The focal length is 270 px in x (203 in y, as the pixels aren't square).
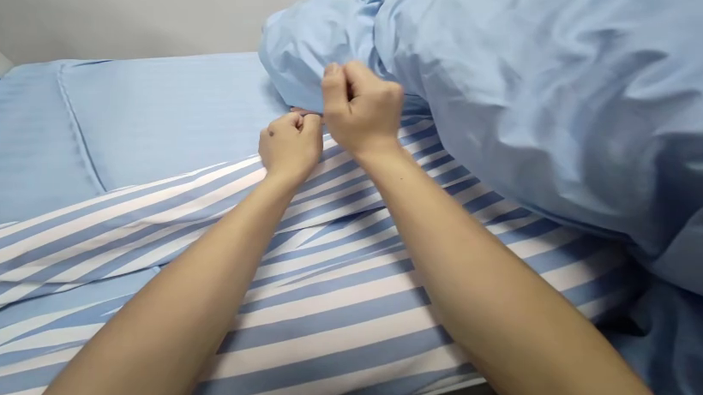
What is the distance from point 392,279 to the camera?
266 mm

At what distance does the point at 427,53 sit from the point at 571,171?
6.88 inches

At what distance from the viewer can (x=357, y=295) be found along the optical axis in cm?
25.0

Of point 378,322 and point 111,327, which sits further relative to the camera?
point 378,322

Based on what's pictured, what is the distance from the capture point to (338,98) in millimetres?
202

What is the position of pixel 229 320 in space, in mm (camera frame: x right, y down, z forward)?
(-81, 105, 184)

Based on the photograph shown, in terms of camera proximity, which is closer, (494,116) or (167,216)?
(494,116)

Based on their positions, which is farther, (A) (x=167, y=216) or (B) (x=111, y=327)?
(A) (x=167, y=216)

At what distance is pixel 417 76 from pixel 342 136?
14.3 centimetres

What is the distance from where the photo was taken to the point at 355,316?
0.240 m

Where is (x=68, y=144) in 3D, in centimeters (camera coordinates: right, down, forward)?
(-48.4, -11.0, 34.7)

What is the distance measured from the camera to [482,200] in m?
0.357

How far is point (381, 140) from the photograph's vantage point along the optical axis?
22.7 centimetres

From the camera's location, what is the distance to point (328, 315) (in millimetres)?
237

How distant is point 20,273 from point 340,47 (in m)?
0.516

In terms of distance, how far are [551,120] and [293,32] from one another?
36.1 centimetres

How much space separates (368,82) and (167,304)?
0.782ft

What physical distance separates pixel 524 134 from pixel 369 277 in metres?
0.197

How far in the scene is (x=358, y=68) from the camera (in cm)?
20.1

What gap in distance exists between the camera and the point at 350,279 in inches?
10.56

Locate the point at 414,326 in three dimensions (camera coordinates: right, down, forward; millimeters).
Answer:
(42, 123, 247)

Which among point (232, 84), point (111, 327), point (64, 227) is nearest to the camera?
point (111, 327)

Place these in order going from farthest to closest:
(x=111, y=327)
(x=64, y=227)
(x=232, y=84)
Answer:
(x=232, y=84)
(x=64, y=227)
(x=111, y=327)
